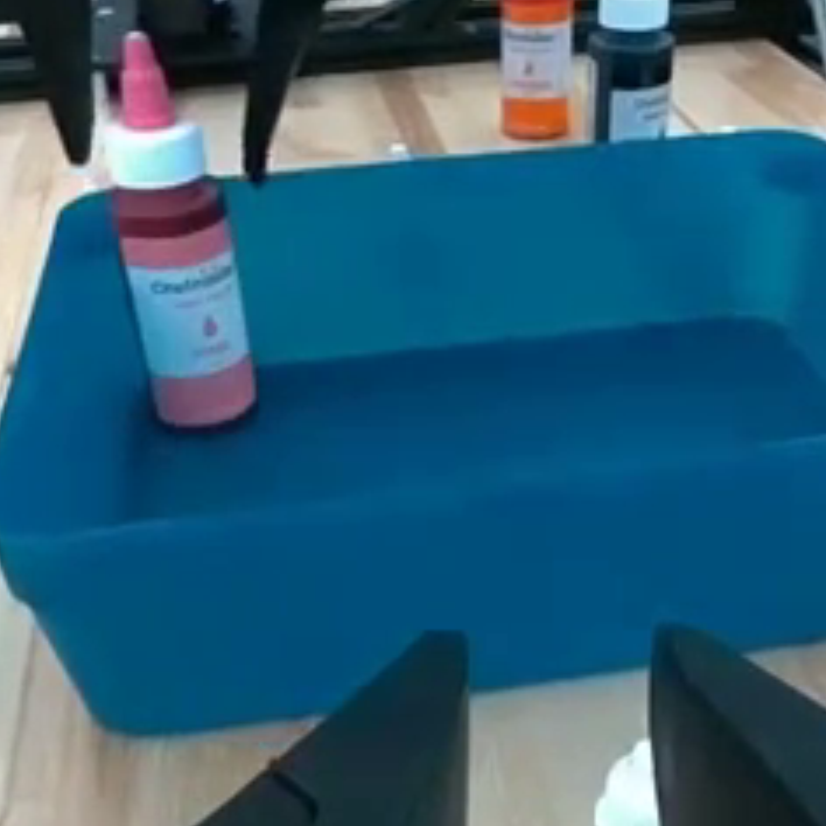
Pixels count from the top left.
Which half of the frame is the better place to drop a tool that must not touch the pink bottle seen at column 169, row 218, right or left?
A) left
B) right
B
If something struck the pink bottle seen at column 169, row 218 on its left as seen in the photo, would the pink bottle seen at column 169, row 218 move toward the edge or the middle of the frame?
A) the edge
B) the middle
B
